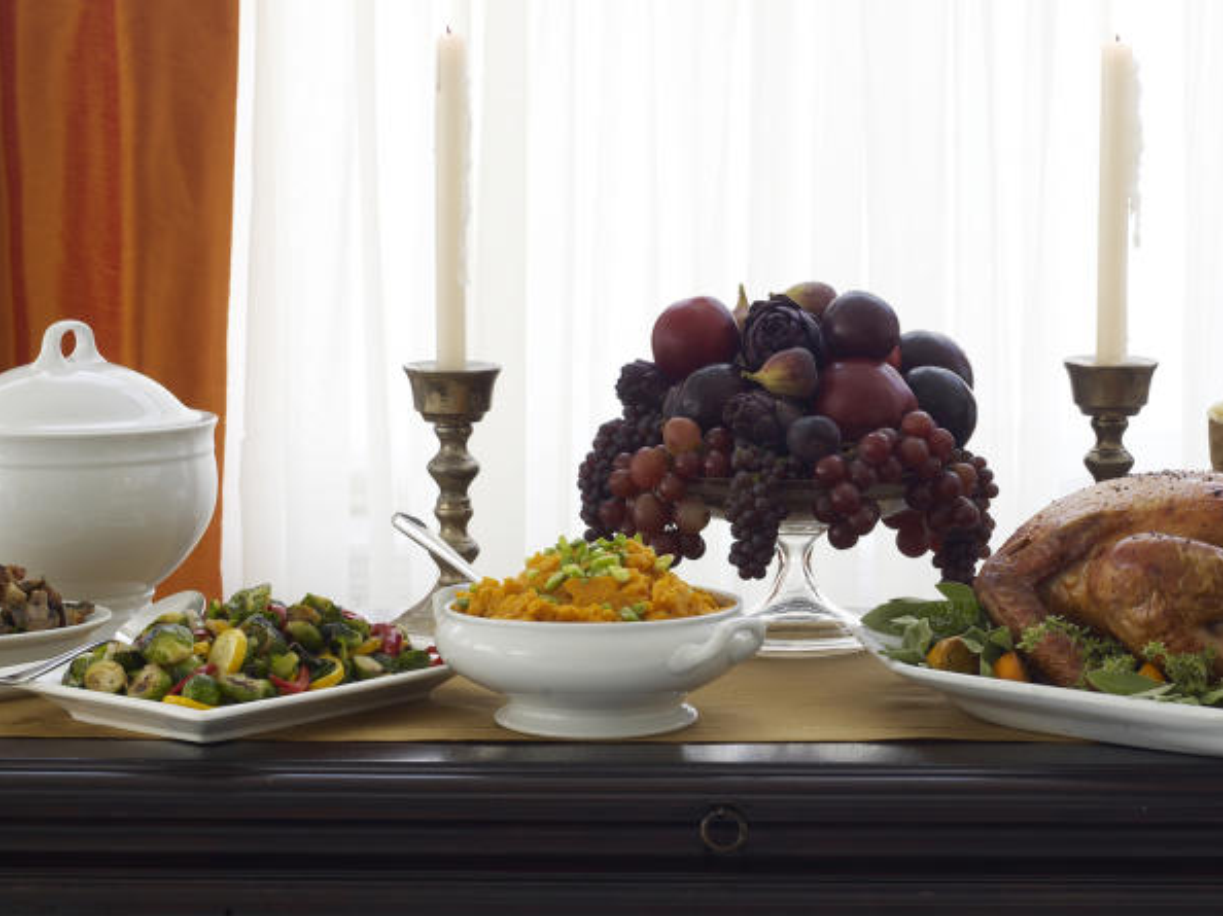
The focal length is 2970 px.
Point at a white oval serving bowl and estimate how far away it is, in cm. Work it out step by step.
Location: (596, 665)
Endpoints: (451, 665), (756, 649)
Size in pixels = √((756 − 451)² + (665 − 649)²) = 305 px
Actual size ≈ 22.6 cm
Depth = focal length × actual size ÷ size in pixels = 2970 × 22.6 ÷ 305 = 220.1 cm
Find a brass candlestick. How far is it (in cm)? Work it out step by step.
Location: (449, 462)
Endpoints: (433, 630), (468, 361)
Size in pixels = √((468 − 433)² + (630 − 361)²) = 271 px
Actual size ≈ 24.3 cm
Depth = focal length × actual size ÷ size in pixels = 2970 × 24.3 ÷ 271 = 266.3 cm
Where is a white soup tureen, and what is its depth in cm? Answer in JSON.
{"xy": [71, 474], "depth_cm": 245.8}
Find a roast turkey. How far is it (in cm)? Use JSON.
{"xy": [1197, 575], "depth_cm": 219.3}
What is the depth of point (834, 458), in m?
2.375
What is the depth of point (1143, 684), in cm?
217.7
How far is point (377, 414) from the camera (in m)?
3.486
